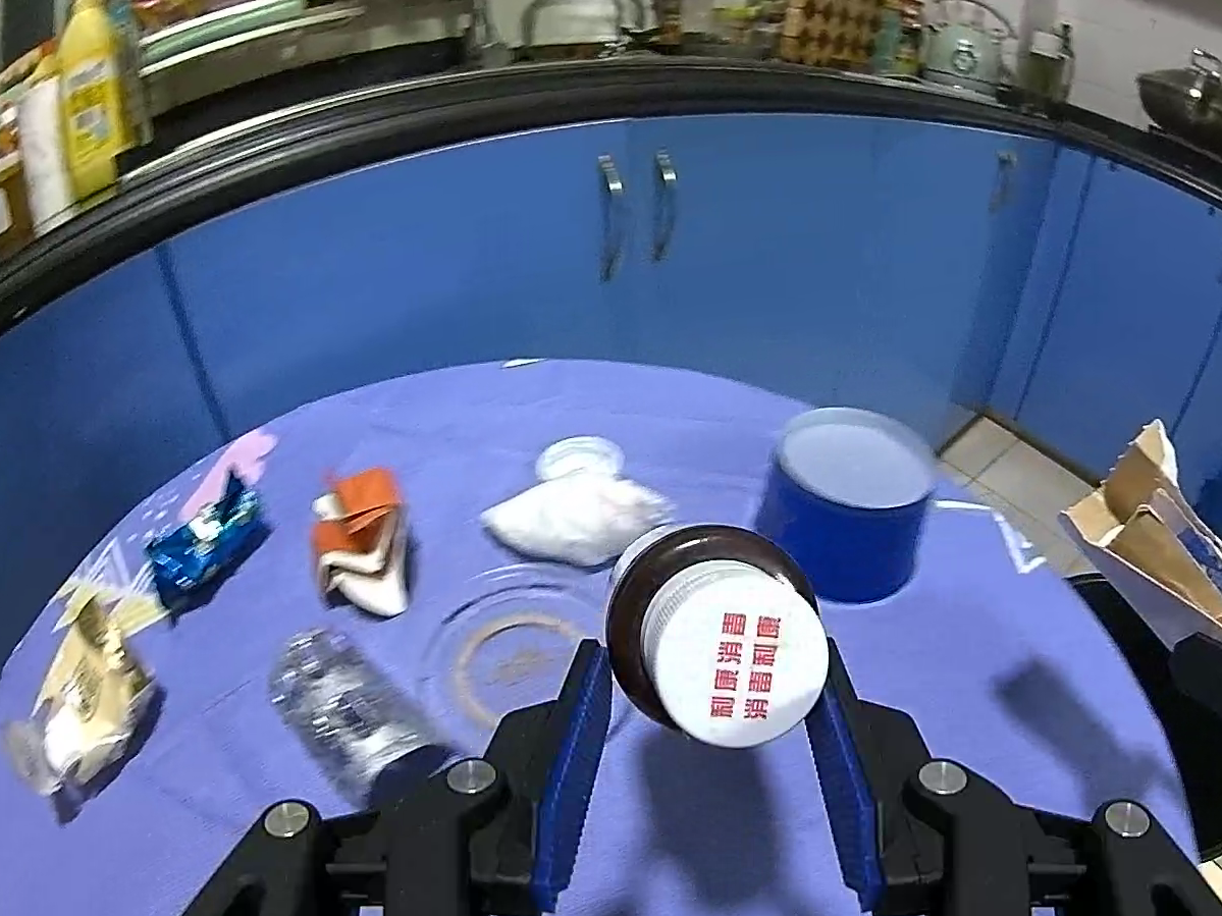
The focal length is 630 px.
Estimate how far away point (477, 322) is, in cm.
45.6
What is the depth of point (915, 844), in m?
0.067
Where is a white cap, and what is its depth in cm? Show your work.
Location: (734, 650)
Edge pixels: (659, 696), (810, 605)
Apparent size = √((810 − 659)² + (696 − 605)²) = 176 px
True size ≈ 2.8 cm
Depth = focal length × true size ÷ apparent size = 630 × 2.8 ÷ 176 = 10.0 cm
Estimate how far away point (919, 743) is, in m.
0.085
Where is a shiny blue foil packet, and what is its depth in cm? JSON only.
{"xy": [196, 553], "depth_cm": 22.7}
